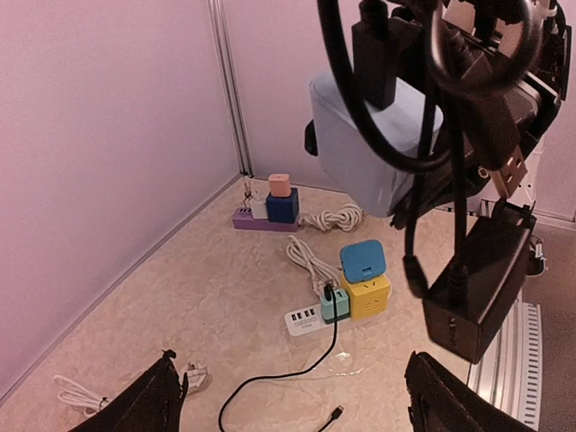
[request] What distance separates the spot at (x=234, y=180) from the camera, in millimetres? Roughly is fine.
[reply] 1009 mm.
[request] Find the depth of the spot at (x=259, y=341). In millimetres, please. Roughly is fine.
[reply] 497 mm.
[request] Check which of the spot at (x=126, y=67) and the spot at (x=525, y=396) is farther from the camera.
[reply] The spot at (x=126, y=67).
[request] Which is nearer to us in this shot, the spot at (x=427, y=376) or the spot at (x=183, y=49)?
[reply] The spot at (x=427, y=376).
[request] How far off is the spot at (x=401, y=168) from whoever took this picture, in millimetres? Roughly is fine.
[reply] 83 mm.
[request] Tell me how far it is between the spot at (x=126, y=67) and the spot at (x=259, y=341). In millimetres, please. Roughly is fine.
[reply] 629 mm.
[request] what's the real distance the spot at (x=427, y=376) to the spot at (x=525, y=396)
In millimetres, please. Roughly is fine.
[reply] 451 mm.
